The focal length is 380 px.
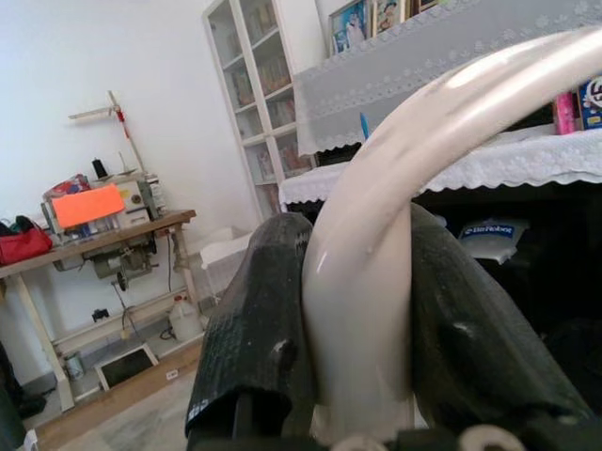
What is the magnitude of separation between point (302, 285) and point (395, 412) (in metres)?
0.031

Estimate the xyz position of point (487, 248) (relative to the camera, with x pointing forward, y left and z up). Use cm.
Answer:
(108.8, -52.4, -9.2)

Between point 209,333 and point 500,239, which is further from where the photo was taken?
point 500,239

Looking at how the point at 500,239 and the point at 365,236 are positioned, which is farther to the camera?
the point at 500,239

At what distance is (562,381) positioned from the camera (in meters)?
0.062

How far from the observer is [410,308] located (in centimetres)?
6.5

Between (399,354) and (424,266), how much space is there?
16mm

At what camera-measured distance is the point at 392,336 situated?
0.065 meters

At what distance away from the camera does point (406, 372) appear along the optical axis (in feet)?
0.227

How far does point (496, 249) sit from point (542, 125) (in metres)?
0.423

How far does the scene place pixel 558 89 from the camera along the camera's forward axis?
0.066 metres

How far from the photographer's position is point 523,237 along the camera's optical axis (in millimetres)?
1102

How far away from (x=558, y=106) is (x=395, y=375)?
1173 mm

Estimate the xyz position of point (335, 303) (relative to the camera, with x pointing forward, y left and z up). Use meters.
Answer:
(0.063, -0.005, -0.015)

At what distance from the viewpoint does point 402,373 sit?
0.068m

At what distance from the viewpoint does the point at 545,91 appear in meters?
0.065

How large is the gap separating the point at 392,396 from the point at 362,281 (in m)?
0.025

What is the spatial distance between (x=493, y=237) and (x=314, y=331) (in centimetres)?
118.6

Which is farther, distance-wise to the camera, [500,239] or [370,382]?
[500,239]

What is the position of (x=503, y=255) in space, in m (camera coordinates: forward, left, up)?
(1.048, -0.550, -0.107)

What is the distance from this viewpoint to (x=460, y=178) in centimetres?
114.2
